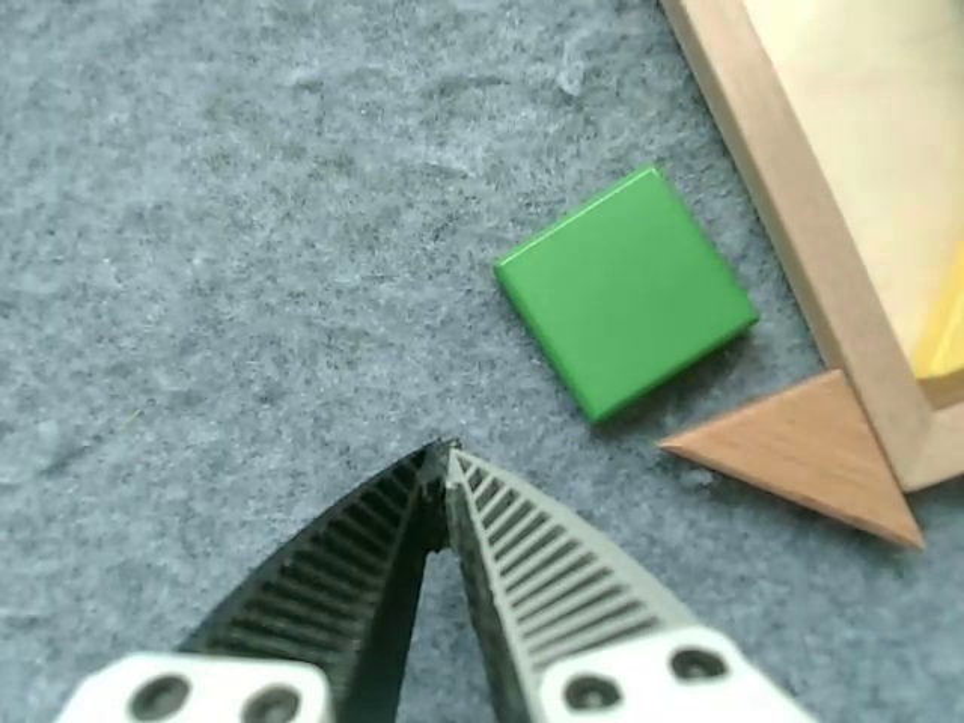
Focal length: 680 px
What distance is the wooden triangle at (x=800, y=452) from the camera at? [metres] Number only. 0.117
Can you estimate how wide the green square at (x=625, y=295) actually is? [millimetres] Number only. 35
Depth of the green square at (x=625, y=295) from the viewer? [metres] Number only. 0.122
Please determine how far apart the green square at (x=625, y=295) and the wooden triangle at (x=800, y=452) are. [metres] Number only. 0.040
